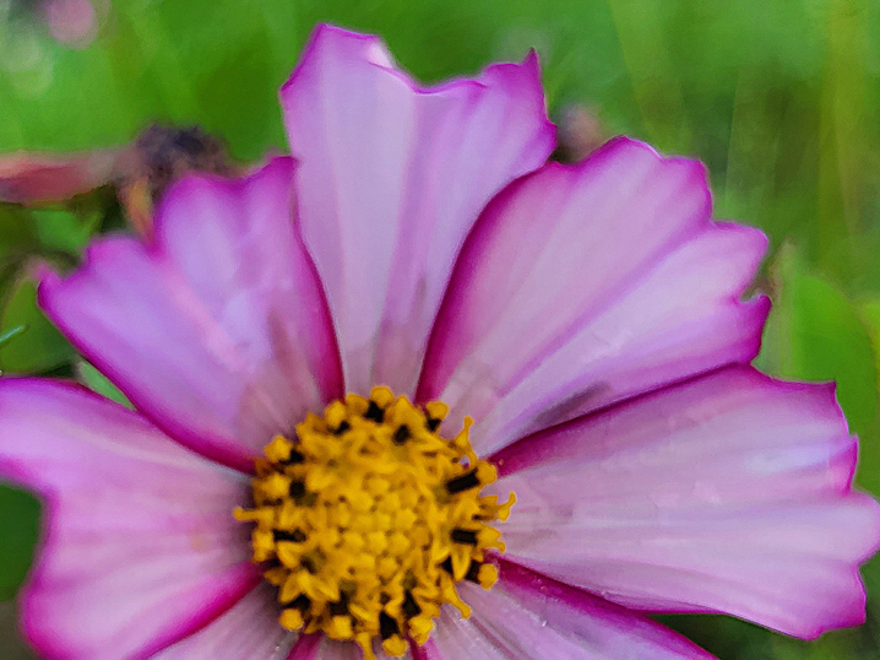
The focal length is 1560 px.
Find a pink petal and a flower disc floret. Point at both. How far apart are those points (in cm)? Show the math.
Pink petal: at (701, 502), depth ≈ 11.8 cm
Flower disc floret: at (373, 520), depth ≈ 12.3 cm
Gap in the image plane ≈ 2.5 cm
Depth gap = 12.3 − 11.8 = 0.5 cm
Straight-line distance = √(gap in the image plane² + depth gap²) = √(2.5² + 0.5²) = 2.5 cm
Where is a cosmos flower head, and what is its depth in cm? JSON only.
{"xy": [411, 531], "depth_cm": 12.2}
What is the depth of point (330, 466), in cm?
12.1
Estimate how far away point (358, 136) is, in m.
0.11
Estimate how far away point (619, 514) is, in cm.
12.1
